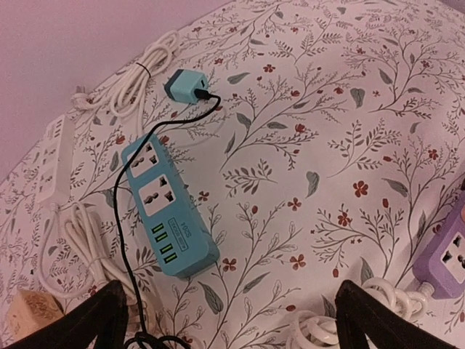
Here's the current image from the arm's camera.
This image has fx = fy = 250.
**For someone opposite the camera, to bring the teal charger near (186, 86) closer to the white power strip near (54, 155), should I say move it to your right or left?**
right

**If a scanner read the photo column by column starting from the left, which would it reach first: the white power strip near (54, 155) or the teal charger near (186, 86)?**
the white power strip

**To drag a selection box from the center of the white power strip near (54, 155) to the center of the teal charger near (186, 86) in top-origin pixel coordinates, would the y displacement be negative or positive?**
negative

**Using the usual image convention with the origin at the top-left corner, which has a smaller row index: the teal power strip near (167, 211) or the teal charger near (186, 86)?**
the teal charger

